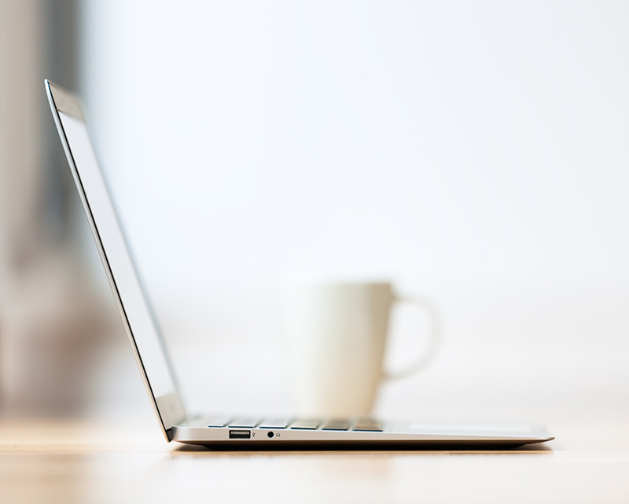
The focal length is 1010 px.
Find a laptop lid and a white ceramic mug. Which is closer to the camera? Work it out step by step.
Laptop lid: pixel (117, 259), depth ≈ 62.9 cm
White ceramic mug: pixel (343, 343), depth ≈ 69.6 cm
Depths: 62.9 < 69.6
Closer: laptop lid
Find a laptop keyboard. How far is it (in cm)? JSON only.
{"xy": [299, 423], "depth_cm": 62.0}
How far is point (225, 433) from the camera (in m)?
0.59
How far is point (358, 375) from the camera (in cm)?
69.8
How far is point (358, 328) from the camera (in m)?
0.70
